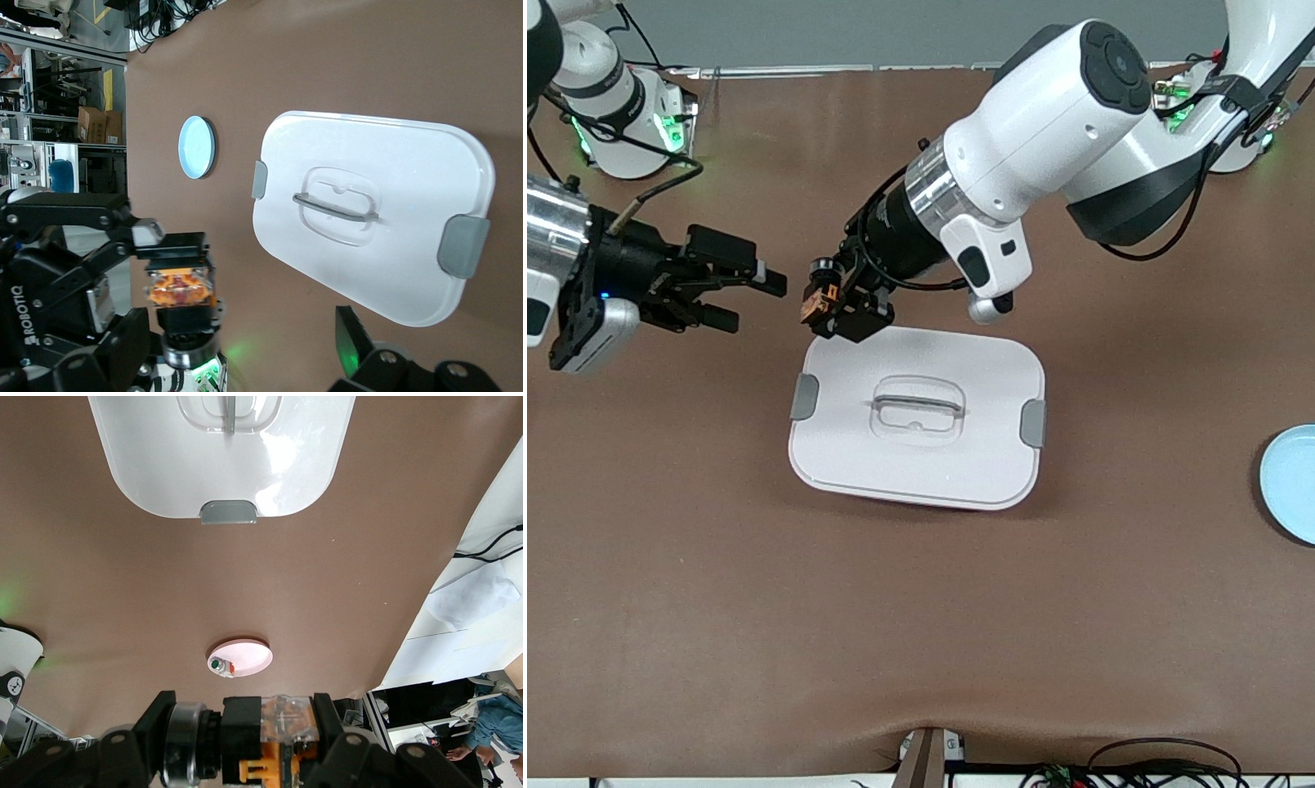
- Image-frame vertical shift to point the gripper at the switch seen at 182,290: up
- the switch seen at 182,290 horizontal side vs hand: left
